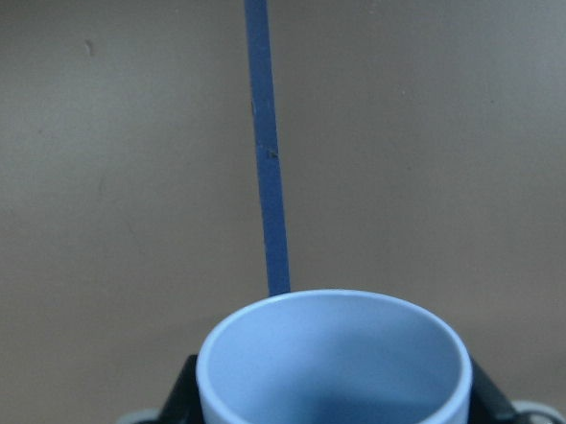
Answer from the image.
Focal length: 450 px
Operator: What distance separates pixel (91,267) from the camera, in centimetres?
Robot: 19.6 centimetres.
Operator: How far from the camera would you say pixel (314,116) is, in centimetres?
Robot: 20.0 centimetres.
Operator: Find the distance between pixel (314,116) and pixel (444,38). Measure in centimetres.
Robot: 7.1 centimetres.
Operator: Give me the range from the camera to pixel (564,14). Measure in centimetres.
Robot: 20.5 centimetres.
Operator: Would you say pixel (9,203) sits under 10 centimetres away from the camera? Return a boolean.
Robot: False
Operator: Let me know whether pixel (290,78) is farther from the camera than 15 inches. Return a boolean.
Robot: False
